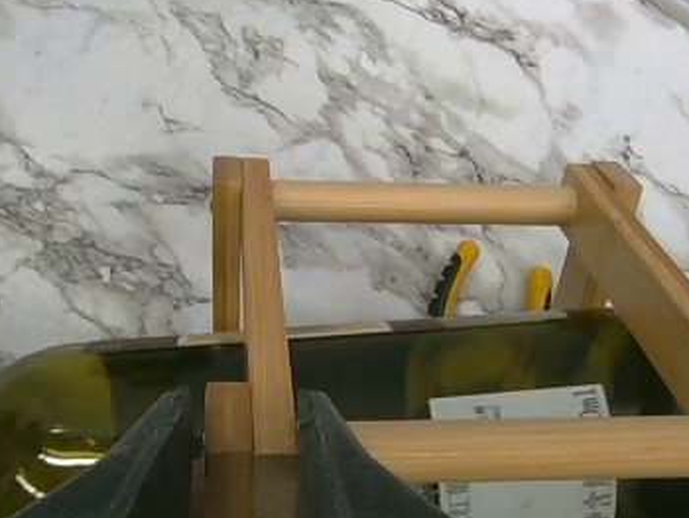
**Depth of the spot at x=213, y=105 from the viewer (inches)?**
about 16.2 inches

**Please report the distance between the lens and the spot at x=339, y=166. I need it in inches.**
about 16.2 inches

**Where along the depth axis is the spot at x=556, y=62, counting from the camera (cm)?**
about 44.6 centimetres

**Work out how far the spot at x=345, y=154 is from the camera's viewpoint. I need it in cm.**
about 41.5 centimetres

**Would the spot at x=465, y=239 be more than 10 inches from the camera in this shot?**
yes

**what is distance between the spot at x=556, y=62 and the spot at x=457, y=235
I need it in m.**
about 0.117 metres

